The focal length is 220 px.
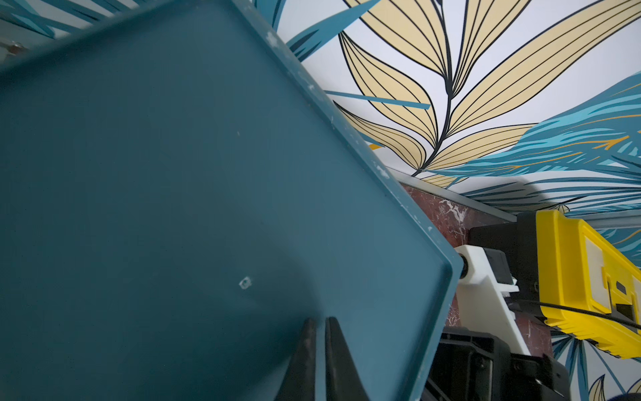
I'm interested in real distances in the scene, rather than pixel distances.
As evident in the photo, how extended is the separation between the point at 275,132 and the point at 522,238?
512 mm

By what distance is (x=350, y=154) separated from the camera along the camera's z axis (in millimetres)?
121

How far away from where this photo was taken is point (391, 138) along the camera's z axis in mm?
380

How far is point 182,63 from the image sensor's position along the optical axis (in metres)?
0.094

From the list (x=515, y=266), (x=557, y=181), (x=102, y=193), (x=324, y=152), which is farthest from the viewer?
(x=557, y=181)

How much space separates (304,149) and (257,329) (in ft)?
0.248

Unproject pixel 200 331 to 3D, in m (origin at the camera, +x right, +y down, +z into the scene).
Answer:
(-0.041, 0.043, 0.077)

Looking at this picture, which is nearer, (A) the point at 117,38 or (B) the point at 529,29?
(A) the point at 117,38

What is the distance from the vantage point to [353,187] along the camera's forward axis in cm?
11.8

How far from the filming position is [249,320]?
0.277 ft

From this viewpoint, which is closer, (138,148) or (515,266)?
(138,148)

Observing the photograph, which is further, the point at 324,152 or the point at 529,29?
the point at 529,29

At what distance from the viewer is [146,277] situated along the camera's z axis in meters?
0.074

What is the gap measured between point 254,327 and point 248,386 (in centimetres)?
1.8

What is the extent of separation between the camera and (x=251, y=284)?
8.7cm

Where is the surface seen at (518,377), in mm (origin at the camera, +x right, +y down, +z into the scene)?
(133, 111, 150)

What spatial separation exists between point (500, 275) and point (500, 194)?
0.458 meters

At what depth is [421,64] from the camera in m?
0.248

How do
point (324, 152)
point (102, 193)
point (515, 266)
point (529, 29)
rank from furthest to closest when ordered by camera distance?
point (515, 266), point (529, 29), point (324, 152), point (102, 193)

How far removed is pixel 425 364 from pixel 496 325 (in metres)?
0.119

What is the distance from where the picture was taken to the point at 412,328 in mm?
117

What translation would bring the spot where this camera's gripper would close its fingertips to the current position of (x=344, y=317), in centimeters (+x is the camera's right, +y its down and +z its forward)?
(1.1, 0.0, 0.7)

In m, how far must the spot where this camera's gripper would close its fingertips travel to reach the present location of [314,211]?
0.047

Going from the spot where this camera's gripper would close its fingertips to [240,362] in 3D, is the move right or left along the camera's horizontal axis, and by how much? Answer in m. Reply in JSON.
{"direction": "left", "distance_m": 0.029}

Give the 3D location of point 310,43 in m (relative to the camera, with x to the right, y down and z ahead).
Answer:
(-0.010, -0.154, 0.237)

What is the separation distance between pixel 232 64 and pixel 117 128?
0.052 metres

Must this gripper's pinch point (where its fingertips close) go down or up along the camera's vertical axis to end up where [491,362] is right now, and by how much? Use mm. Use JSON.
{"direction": "down", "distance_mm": 51}
